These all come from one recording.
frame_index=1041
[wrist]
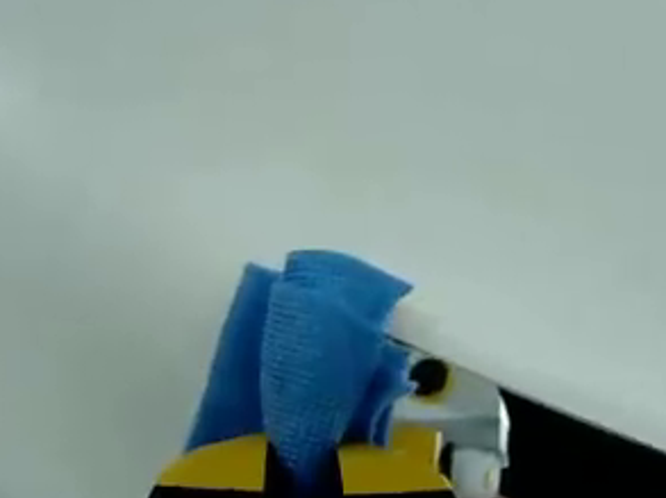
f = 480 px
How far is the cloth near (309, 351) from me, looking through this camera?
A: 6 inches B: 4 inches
B
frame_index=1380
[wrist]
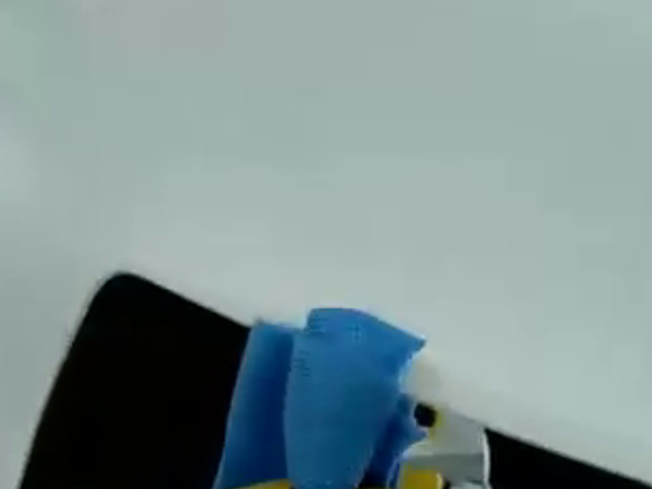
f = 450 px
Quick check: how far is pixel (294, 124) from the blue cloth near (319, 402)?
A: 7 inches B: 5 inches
B
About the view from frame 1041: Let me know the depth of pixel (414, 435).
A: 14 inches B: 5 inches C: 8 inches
B
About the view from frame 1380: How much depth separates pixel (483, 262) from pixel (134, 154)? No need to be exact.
2 inches.
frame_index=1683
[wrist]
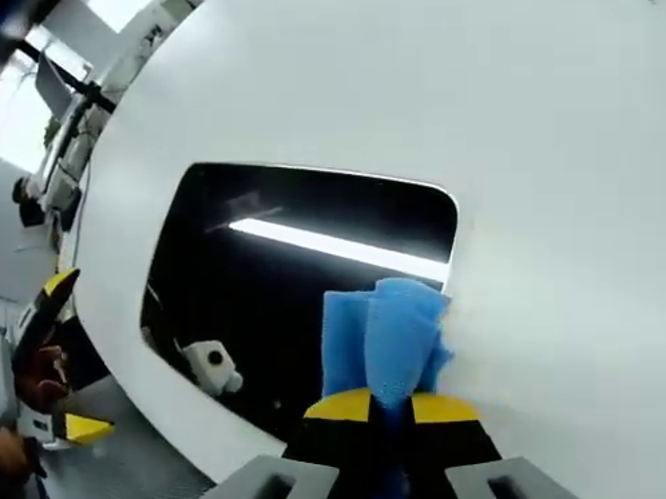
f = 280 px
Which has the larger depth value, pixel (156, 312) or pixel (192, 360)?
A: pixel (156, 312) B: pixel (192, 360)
A
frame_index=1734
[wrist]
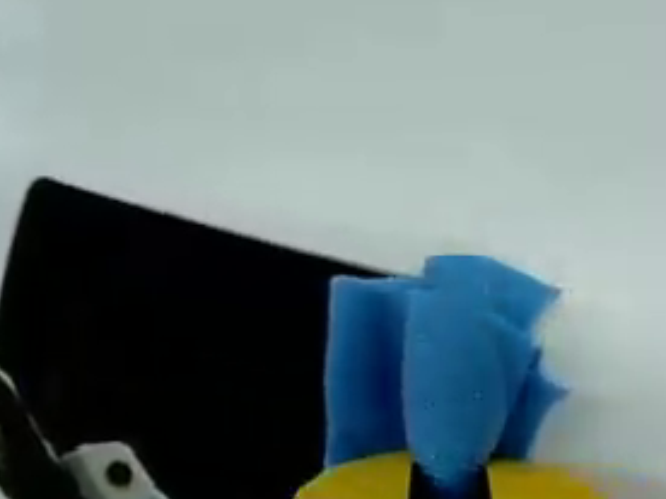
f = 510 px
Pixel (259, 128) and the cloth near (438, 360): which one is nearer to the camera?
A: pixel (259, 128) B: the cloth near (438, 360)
B
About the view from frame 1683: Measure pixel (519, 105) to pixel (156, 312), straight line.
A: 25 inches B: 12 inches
B
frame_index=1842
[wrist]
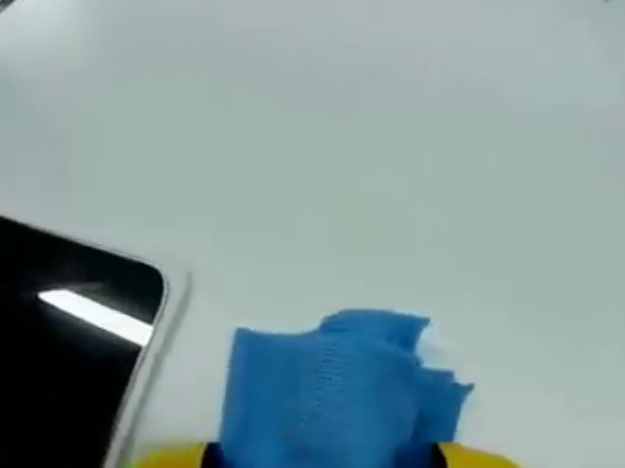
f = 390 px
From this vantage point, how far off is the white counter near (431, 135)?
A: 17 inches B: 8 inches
B
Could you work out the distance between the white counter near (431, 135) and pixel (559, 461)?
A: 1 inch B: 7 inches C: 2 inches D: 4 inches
B
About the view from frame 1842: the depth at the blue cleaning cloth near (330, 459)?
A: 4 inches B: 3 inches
A
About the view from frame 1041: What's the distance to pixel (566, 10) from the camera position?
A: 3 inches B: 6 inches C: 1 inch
B
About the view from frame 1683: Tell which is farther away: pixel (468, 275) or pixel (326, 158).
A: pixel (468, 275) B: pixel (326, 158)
B
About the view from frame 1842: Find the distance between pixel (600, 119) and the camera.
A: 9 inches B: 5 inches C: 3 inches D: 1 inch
A
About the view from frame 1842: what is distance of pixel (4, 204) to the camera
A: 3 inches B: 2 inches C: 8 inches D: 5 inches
C
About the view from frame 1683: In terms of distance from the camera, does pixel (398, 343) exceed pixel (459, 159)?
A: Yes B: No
B
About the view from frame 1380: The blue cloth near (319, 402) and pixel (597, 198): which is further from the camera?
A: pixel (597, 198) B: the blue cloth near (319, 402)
A
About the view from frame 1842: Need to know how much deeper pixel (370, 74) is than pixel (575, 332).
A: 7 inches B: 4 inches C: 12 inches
B
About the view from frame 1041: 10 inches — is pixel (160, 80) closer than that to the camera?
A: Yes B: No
A
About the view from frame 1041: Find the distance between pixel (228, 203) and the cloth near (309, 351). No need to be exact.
3 inches.
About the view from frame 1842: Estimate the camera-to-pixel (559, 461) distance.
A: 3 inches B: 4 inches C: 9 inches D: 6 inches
B
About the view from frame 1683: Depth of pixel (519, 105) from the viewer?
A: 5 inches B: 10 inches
A
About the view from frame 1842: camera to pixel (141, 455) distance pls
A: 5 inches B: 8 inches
A
